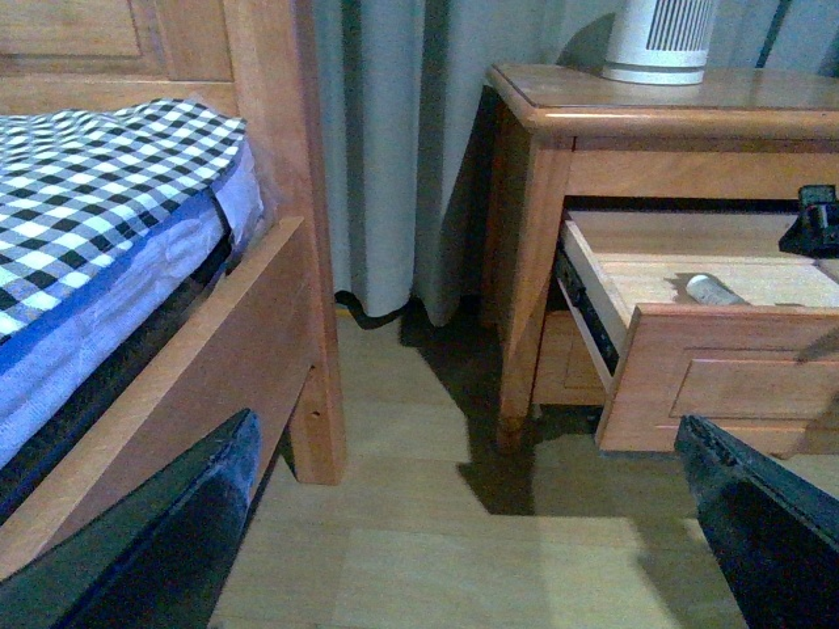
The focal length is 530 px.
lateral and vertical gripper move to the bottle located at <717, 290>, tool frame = 24.6 centimetres to the right / 12.9 centimetres down
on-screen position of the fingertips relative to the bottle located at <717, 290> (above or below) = below
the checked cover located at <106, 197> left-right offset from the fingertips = 18.4 centimetres to the left
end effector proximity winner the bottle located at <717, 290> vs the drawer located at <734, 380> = the drawer
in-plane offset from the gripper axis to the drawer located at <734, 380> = 18.7 centimetres to the right / 12.2 centimetres down
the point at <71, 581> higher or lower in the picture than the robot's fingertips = lower
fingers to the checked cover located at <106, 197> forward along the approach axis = 21.1 centimetres
